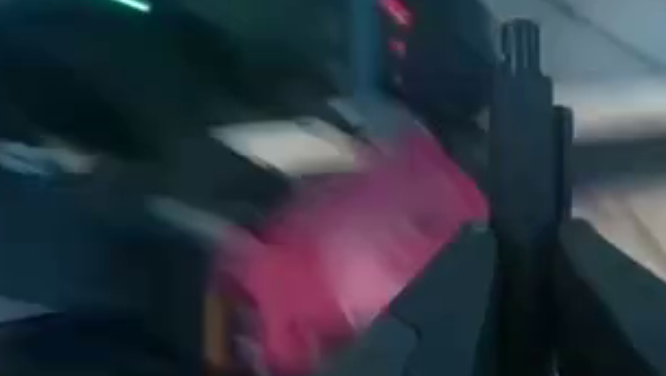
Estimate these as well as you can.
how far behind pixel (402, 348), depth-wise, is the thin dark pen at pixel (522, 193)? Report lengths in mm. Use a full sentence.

With pixel (402, 348) set to zero depth, the thin dark pen at pixel (522, 193) sits at 39 millimeters.

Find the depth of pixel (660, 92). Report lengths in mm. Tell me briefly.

The camera sees pixel (660, 92) at a depth of 744 millimeters.

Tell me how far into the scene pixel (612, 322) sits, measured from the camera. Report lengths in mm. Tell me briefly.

Pixel (612, 322) lies at roughly 72 millimeters from the camera.

